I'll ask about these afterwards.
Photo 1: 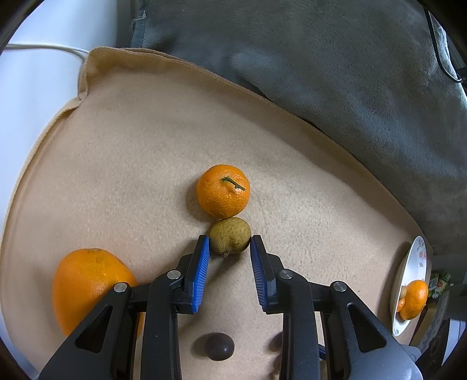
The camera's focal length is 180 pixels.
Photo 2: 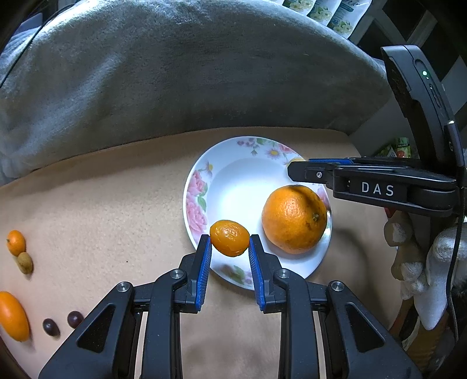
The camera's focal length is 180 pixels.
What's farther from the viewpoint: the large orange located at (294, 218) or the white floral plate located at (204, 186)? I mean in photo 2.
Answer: The white floral plate.
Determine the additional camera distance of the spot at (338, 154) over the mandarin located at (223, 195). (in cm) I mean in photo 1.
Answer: 3.6 centimetres.
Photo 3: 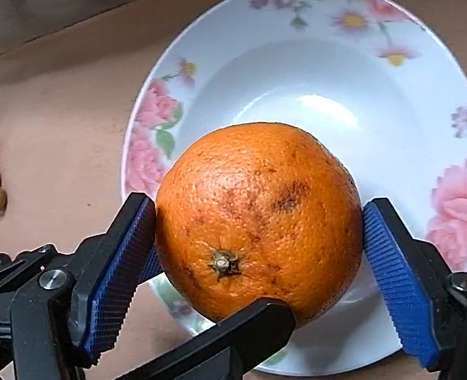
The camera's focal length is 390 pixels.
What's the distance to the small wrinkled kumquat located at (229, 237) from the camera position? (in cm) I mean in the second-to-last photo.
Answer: 11.1 centimetres.
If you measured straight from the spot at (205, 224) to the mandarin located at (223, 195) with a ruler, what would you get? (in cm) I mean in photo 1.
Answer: 2.3 centimetres.
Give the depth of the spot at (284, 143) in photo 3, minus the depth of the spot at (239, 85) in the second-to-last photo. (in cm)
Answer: -6.3 centimetres.
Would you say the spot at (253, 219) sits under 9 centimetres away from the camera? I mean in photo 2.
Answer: Nope.
